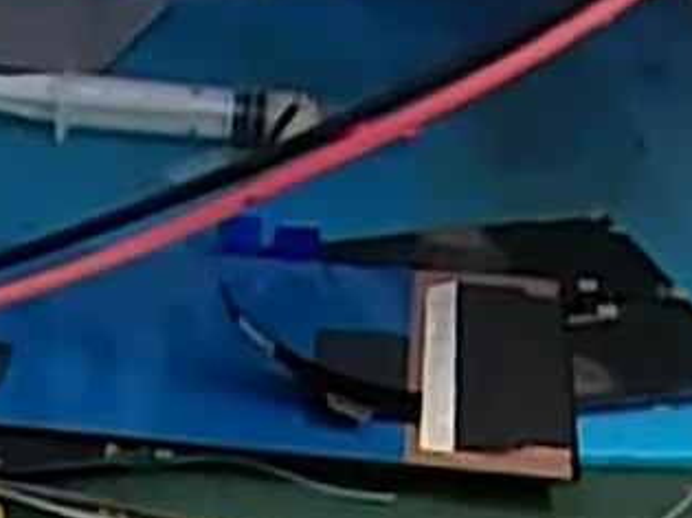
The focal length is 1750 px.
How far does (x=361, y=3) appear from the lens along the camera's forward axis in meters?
0.579

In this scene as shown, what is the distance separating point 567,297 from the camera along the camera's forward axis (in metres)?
0.380

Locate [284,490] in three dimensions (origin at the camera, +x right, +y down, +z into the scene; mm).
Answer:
(-11, 43, 327)

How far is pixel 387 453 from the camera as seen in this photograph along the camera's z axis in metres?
0.331

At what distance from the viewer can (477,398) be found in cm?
36.4

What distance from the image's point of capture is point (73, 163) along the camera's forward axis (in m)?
0.457

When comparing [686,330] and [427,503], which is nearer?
[427,503]

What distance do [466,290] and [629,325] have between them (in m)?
0.034

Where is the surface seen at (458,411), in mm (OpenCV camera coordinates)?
(23, 31, 363)

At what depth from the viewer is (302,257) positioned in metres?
0.394

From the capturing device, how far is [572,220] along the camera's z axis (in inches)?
16.60

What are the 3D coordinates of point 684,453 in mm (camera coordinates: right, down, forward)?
(64, 38, 347)

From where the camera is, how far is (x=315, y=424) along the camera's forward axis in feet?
1.092

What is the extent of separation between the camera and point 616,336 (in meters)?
0.376

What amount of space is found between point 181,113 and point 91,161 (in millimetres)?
28

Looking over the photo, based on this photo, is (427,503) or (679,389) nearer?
(427,503)

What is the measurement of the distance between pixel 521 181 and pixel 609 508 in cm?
12.4

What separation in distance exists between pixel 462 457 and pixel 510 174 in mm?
125

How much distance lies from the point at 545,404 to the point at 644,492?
3.6 centimetres
